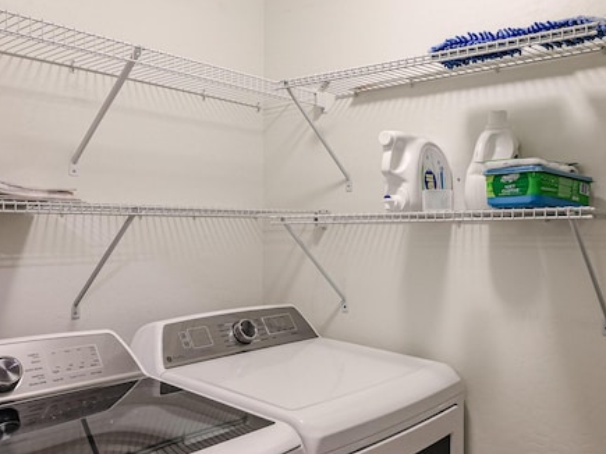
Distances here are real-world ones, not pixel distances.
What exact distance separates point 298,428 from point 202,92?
1.38 metres

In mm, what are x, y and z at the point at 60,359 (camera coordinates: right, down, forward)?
(-640, 354, 1509)

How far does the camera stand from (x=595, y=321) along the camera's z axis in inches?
57.2

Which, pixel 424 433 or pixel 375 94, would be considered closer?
pixel 424 433

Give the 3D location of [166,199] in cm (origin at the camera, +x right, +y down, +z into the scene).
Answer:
(-49, -10, 203)

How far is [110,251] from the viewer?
1.72 m

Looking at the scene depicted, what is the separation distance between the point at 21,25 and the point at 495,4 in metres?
1.42

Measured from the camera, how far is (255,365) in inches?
66.3

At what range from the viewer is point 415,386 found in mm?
1490

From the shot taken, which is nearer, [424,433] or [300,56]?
[424,433]

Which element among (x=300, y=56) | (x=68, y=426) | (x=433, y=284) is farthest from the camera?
(x=300, y=56)

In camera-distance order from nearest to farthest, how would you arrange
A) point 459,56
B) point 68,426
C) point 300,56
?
point 68,426, point 459,56, point 300,56

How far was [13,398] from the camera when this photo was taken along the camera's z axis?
4.55ft

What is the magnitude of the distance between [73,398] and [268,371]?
0.51 m

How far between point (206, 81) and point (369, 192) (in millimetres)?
704

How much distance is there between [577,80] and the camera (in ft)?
4.94

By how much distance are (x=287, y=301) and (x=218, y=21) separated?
1.17m

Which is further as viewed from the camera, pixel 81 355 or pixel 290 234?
pixel 290 234

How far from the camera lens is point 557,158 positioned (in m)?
1.54

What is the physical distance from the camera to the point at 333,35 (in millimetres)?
2129

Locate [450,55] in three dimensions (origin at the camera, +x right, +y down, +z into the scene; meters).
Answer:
(0.40, -0.47, 1.47)

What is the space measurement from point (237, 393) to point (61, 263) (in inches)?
29.1

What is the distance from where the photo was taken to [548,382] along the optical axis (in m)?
1.54
